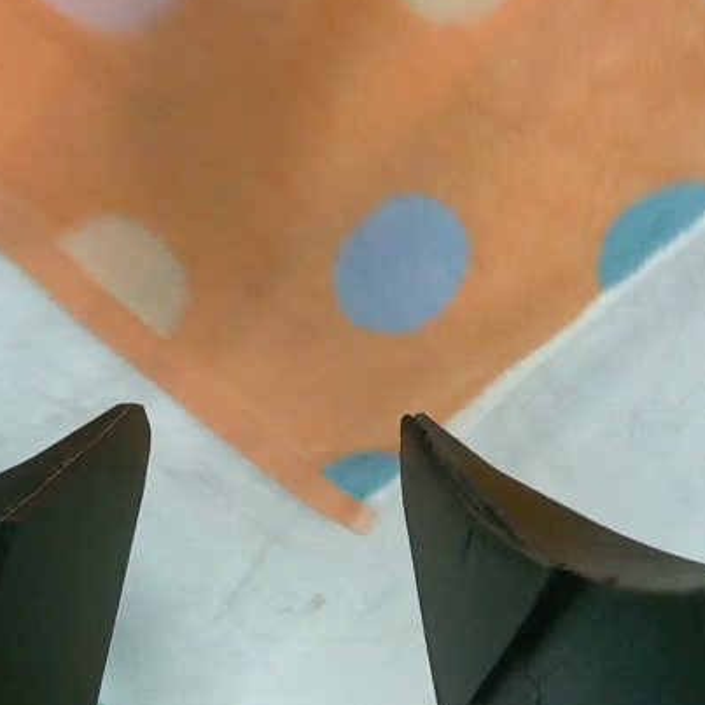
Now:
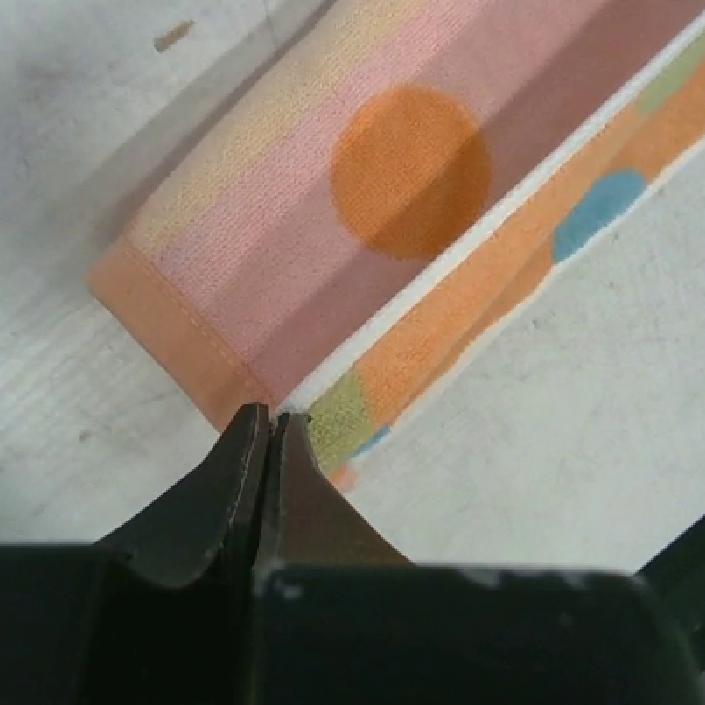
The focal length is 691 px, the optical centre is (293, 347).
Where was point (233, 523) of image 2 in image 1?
on the gripper
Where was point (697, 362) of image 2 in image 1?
out of view
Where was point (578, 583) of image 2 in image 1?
on the gripper
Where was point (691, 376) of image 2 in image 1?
out of view
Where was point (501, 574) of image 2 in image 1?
on the gripper
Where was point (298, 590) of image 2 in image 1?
on the gripper
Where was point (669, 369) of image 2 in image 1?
out of view
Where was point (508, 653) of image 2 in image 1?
on the gripper
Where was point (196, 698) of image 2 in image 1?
on the gripper
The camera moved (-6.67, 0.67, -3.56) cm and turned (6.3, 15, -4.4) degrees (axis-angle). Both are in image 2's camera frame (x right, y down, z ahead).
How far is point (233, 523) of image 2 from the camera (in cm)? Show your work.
Match in image 1: it moves with the camera, so can't triangulate
Depth ≈ 8.6 cm
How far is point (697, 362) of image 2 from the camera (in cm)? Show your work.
Match in image 1: out of view, so can't triangulate
Depth ≈ 31.4 cm
